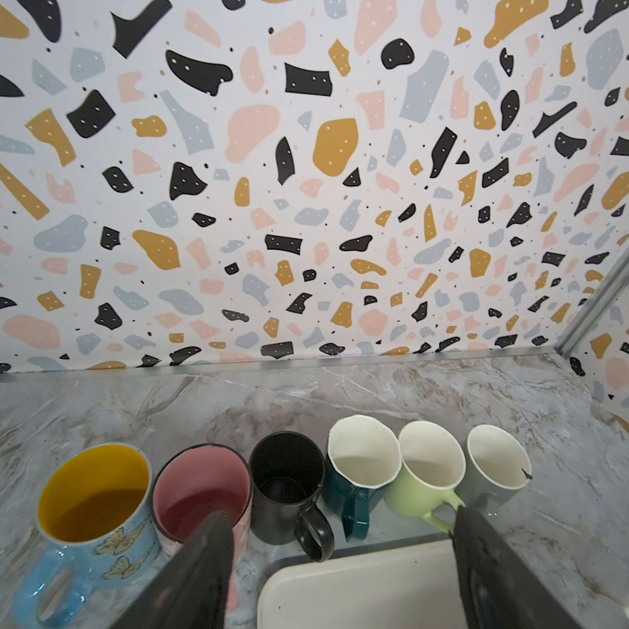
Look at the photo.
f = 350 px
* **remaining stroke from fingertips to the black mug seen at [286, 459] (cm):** 26
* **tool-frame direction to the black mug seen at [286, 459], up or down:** down
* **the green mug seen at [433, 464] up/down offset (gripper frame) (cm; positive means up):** -26
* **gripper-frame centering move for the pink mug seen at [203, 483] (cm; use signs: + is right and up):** (-15, -21)
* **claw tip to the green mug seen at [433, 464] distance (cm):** 39
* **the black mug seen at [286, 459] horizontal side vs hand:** left
